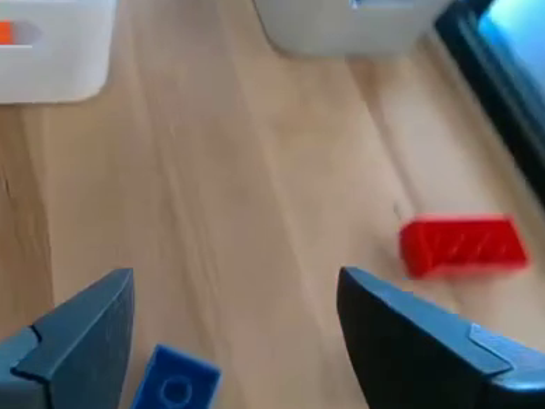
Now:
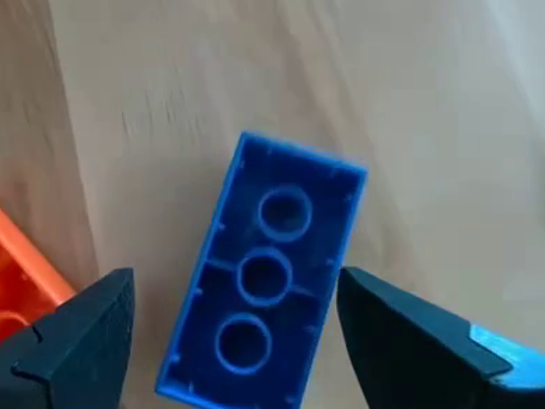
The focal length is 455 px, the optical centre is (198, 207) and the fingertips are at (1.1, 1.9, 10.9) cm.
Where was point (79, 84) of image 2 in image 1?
[63, 279]
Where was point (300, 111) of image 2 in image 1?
[192, 327]
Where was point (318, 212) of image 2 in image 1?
[195, 391]
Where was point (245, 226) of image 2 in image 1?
[154, 398]
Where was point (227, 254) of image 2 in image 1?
out of view
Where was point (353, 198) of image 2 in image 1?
[214, 385]
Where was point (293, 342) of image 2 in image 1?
out of view
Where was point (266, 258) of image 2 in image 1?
out of view
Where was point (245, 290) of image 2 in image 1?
out of view
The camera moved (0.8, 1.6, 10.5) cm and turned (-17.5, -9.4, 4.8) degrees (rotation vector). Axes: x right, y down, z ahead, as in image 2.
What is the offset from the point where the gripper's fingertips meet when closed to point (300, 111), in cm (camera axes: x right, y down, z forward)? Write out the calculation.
In image 1: (192, 327)
Lens distortion: small
Without the rotation = (192, 327) rotated by (17.5, 9.4, -4.8) degrees = (271, 183)
Disparity in y = 183 - 111 = 72 px
Pixels from centre = 183 - 207 = -24 px
Depth = (focal length * move down - pixels from centre * move ahead) / disparity = (455 * 1.6 - (-24) * 10.5) / 72 = (728 - (-252)) / 72 = 980 / 72 = 13.6 cm
Right of the camera = (x - centre x) * depth / focal length = (300 - 198) * 13.6 / 455 = 3.0 cm
Down from the camera = (y - centre y) * depth / focal length = (111 - 207) * 13.6 / 455 = -2.9 cm
From the fingertips = (right, down, depth) - fingertips = (3.0, -2.9, 13.6) - (1.1, 1.9, 10.9) = (1.9, -4.8, 2.7) cm
Between the fingers? no
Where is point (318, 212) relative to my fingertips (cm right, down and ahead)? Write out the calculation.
In image 1: (195, 391)
Lens distortion: small
Without the rotation = (195, 391) rotated by (17.5, 9.4, -4.8) degrees = (277, 241)
Disparity in x = 277 - 318 = -41 px
Pixels from centre = 277 - 198 = 79 px
Depth = (focal length * move right - pixels from centre * move ahead) / disparity = (455 * 0.8 - 79 * 10.5) / (-41) = (364 - 829.5) / (-41) = -465.5 / (-41) = 11.4 cm
Right of the camera = (x - centre x) * depth / focal length = (318 - 198) * 11.4 / 455 = 3.0 cm
Down from the camera = (y - centre y) * depth / focal length = (212 - 207) * 11.4 / 455 = 0.1 cm
From the fingertips = (right, down, depth) - fingertips = (3.0, 0.1, 11.4) - (1.1, 1.9, 10.9) = (1.9, -1.8, 0.5) cm
Between the fingers? maybe
